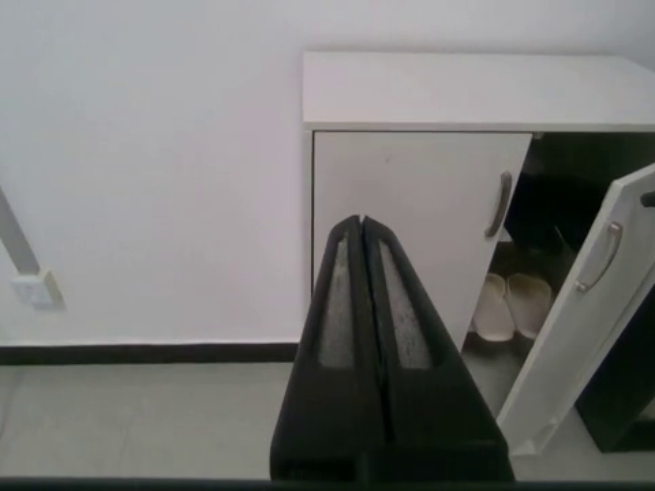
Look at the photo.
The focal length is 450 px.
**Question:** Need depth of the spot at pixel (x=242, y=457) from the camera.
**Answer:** 0.875 m

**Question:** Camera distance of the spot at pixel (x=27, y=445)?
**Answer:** 0.881 m

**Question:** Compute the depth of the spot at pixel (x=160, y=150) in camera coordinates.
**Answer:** 0.704 m

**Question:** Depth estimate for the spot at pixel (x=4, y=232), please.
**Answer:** 0.763 m

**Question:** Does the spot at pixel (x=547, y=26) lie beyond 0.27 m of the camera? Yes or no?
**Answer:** yes

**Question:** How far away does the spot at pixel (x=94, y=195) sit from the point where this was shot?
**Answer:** 0.745 m

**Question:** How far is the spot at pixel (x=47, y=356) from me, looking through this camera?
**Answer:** 0.984 m

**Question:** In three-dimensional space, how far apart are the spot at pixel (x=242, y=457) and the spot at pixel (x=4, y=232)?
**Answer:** 0.600 m

